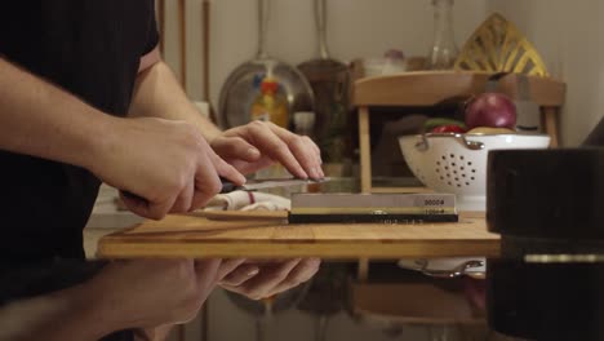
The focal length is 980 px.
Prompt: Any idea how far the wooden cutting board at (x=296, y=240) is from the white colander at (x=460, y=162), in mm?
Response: 385 millimeters or so.

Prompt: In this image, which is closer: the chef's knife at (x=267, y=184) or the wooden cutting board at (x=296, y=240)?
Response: The wooden cutting board is closer.

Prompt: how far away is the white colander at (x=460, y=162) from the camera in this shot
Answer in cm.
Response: Approximately 133.0 centimeters.

